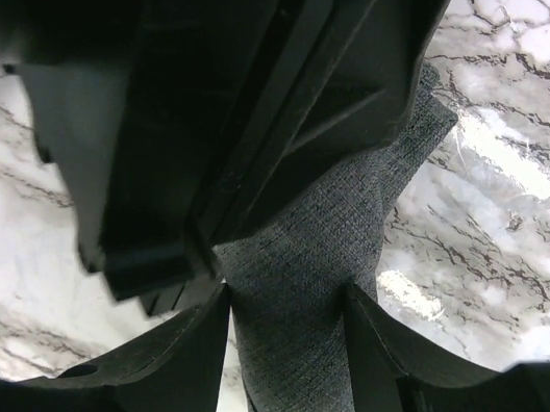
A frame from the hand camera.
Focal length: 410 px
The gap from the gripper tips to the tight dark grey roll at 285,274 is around 0.015 m.
